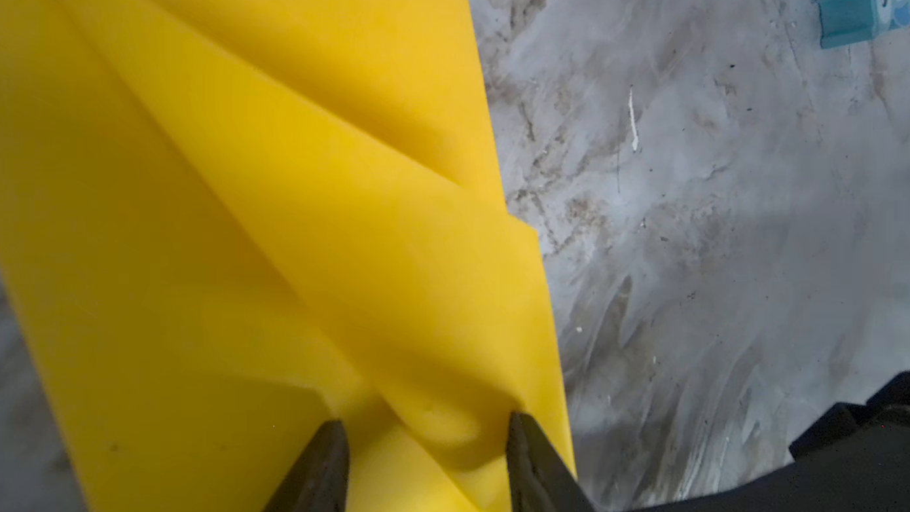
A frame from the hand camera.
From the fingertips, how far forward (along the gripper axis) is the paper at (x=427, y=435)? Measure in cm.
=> 0.8
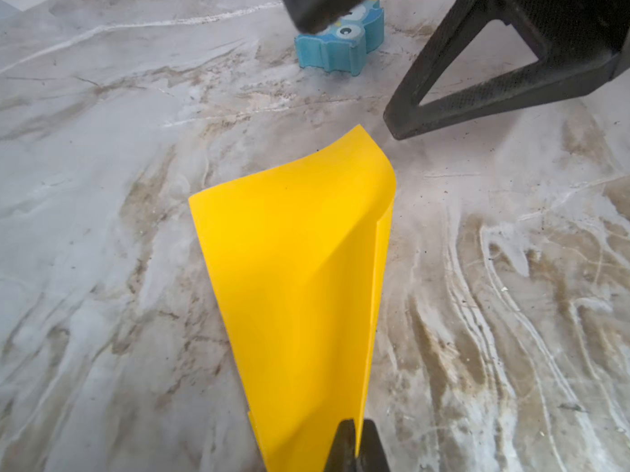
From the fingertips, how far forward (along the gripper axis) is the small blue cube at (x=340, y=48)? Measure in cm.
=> 19.0
